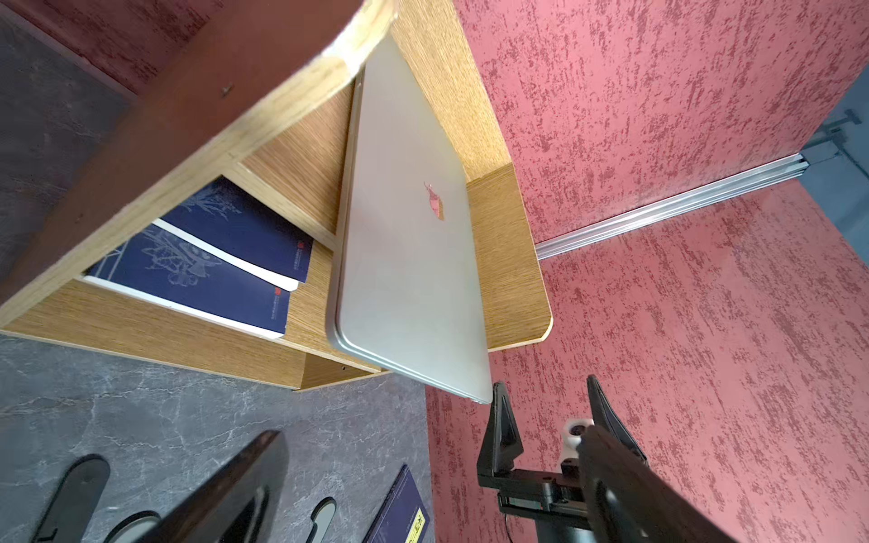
(1) Give the horizontal offset in the image from the fingertips to the laptop located at 405,302. Give it in centimeters.
Solution: 1.6 cm left.
(2) How much approach distance remains between the fingertips and the laptop located at 405,302, in centimeters?
Solution: 9.7 cm.
